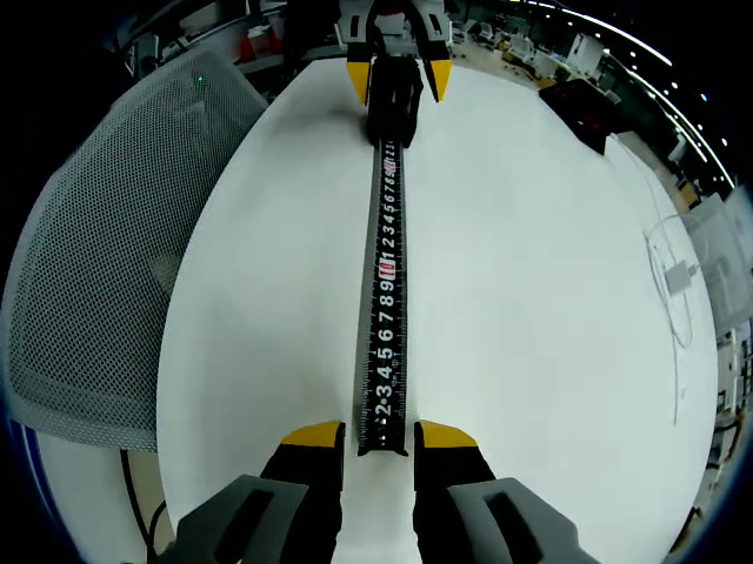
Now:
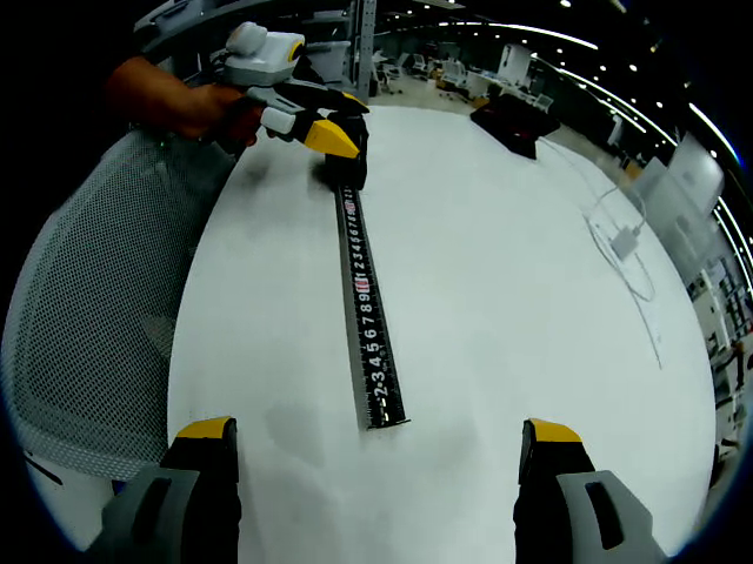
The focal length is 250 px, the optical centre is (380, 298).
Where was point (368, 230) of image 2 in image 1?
[406, 200]
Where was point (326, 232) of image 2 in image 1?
[357, 193]
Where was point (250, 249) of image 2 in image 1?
[267, 202]
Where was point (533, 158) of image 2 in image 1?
[602, 153]
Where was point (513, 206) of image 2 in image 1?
[575, 203]
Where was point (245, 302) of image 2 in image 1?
[252, 264]
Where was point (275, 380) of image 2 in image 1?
[271, 360]
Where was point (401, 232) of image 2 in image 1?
[447, 207]
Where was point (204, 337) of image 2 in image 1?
[203, 298]
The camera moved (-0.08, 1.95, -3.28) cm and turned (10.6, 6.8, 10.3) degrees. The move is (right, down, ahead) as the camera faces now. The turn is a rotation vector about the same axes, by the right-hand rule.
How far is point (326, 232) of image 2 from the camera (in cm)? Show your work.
Match in image 1: (357, 193)
Lens distortion: too large to triangulate
Depth ≈ 22.3 cm
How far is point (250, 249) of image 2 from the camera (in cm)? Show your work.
Match in image 1: (267, 202)
Lens distortion: too large to triangulate
Depth ≈ 21.0 cm
